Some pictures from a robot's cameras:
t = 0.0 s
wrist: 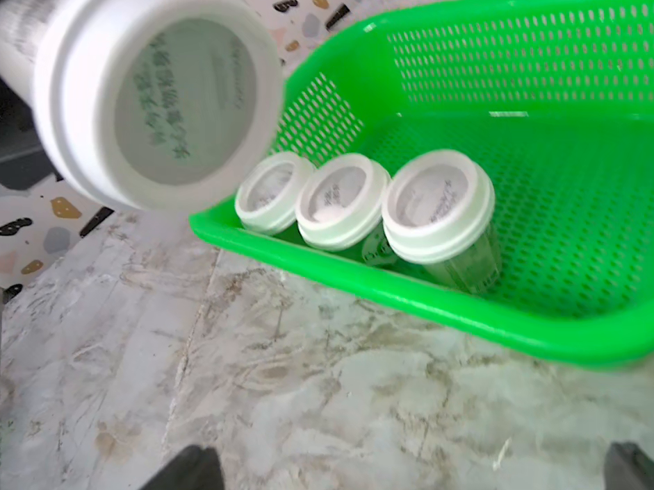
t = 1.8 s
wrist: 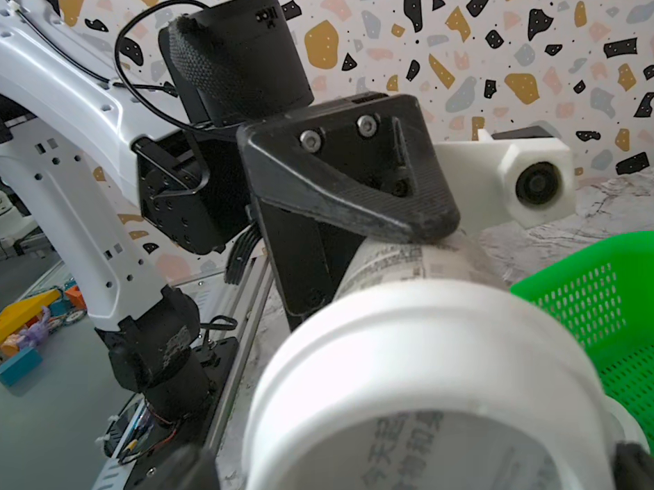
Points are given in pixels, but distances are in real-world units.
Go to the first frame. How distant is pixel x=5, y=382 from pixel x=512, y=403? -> approximately 21.5 inches
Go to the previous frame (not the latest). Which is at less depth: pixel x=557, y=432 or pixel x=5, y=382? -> pixel x=557, y=432
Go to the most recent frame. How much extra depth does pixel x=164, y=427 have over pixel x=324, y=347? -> approximately 19.9 inches
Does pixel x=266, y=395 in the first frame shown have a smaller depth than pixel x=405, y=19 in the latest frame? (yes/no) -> yes
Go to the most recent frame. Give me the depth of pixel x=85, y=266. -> approximately 19.5 inches
